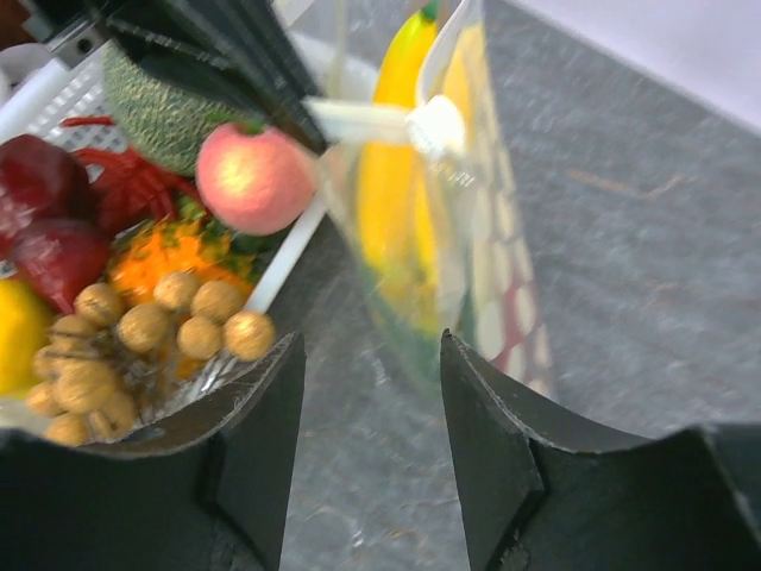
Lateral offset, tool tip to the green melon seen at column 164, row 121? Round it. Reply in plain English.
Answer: 14 cm to the left, approximately.
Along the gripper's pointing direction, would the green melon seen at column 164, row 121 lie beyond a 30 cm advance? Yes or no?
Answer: no
